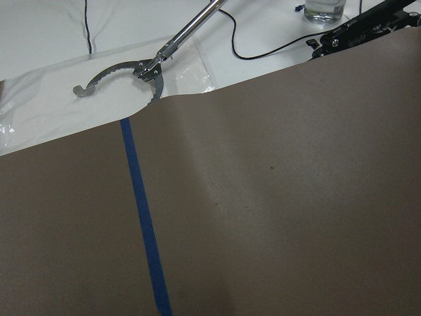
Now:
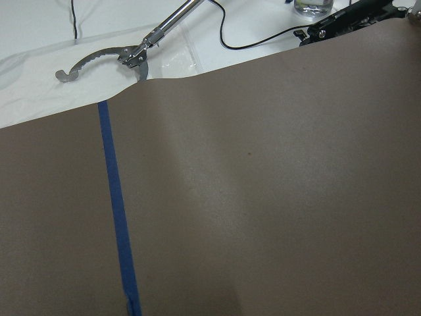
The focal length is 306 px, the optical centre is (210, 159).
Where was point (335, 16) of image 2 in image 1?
[348, 25]
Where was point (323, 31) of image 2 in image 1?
[336, 40]
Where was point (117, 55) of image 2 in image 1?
[132, 69]
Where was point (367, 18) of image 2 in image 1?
[379, 25]
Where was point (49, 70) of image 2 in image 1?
[65, 86]
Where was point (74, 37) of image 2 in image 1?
[89, 52]
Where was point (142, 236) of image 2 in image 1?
[172, 252]
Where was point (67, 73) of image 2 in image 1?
[84, 88]
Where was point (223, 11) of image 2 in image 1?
[234, 21]
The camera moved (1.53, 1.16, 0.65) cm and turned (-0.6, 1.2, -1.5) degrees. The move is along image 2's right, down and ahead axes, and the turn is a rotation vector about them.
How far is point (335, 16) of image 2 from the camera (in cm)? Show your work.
In image 1: (348, 25)
Lens distortion: small
Without the rotation = (348, 25) rotated by (0.6, -1.2, 1.5) degrees = (344, 26)
Disparity in y = 26 - 16 = 10 px
Pixels from centre = 26 - 159 = -133 px
Depth = (focal length * move down - pixels from centre * move ahead) / disparity = (306 * 1.16 - (-133) * 0.65) / 10 = (354.96 - (-86.45)) / 10 = 441.41 / 10 = 44.1 cm
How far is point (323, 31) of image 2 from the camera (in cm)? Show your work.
In image 1: (336, 40)
Lens distortion: small
Without the rotation = (336, 40) rotated by (0.6, -1.2, 1.5) degrees = (332, 41)
Disparity in y = 41 - 31 = 10 px
Pixels from centre = 41 - 159 = -118 px
Depth = (focal length * move down - pixels from centre * move ahead) / disparity = (306 * 1.16 - (-118) * 0.65) / 10 = (354.96 - (-76.7)) / 10 = 431.66 / 10 = 43.2 cm
